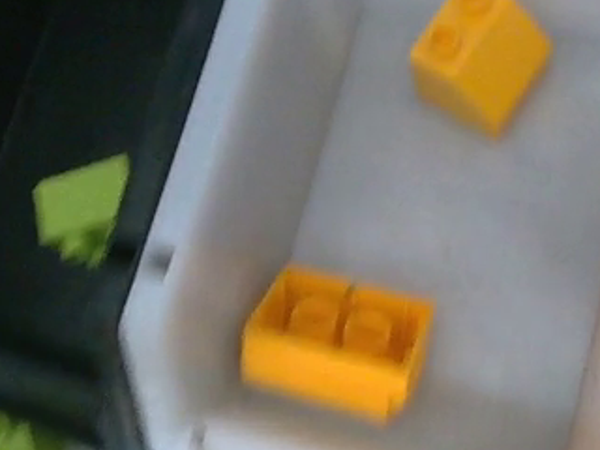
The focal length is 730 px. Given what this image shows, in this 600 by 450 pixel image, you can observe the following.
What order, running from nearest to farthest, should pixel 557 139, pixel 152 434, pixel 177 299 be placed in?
pixel 177 299 → pixel 152 434 → pixel 557 139

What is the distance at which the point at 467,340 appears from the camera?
0.22 meters

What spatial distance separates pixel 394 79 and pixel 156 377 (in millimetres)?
132

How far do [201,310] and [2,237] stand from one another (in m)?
0.12

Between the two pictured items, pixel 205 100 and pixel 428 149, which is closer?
pixel 205 100

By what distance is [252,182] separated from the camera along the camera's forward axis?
0.20 meters

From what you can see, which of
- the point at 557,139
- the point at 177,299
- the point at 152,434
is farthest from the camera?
the point at 557,139

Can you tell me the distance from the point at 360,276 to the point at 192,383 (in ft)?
0.24

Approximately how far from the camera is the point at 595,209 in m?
0.23

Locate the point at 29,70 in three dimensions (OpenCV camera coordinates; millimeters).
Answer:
(-103, -59, 287)

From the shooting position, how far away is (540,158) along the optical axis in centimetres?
23.3

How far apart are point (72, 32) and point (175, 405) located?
168mm

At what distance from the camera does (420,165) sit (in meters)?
0.24

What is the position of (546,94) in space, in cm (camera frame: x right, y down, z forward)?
(8.0, -4.2, 23.8)

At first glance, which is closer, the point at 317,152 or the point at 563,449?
the point at 563,449

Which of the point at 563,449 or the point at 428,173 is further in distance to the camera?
the point at 428,173

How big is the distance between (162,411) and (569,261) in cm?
12.9

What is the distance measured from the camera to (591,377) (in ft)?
0.66

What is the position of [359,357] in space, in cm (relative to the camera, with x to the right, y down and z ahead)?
(1.6, 3.6, 19.6)

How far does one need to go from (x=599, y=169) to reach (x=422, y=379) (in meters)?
0.09

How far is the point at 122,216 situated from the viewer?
17.7cm

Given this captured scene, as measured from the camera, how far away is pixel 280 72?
201mm

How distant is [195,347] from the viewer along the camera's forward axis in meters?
0.18
